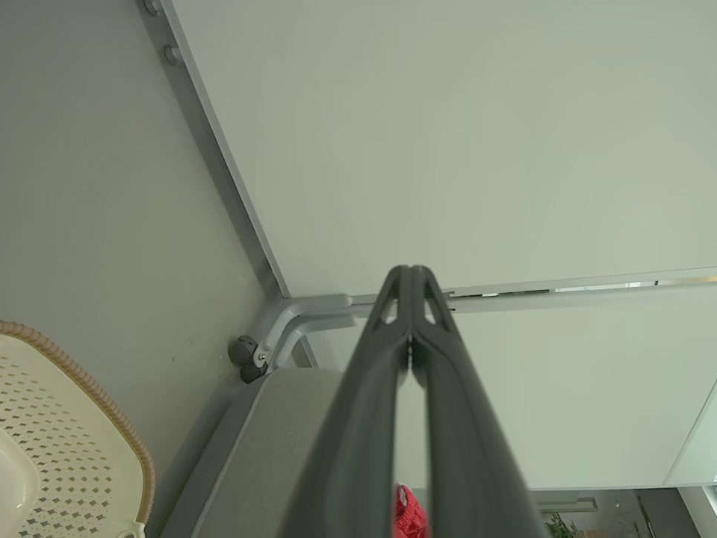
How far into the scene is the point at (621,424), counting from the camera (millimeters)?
Maybe 1085 millimeters.

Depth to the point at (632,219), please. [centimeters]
Around 69.5 centimeters.

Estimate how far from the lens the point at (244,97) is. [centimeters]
The point at (244,97) sits about 70.1 centimeters away.

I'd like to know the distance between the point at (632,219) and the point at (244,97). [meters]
Best guess: 0.814 meters.

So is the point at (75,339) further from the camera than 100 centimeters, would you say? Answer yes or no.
no

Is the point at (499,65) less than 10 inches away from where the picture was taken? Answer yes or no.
no

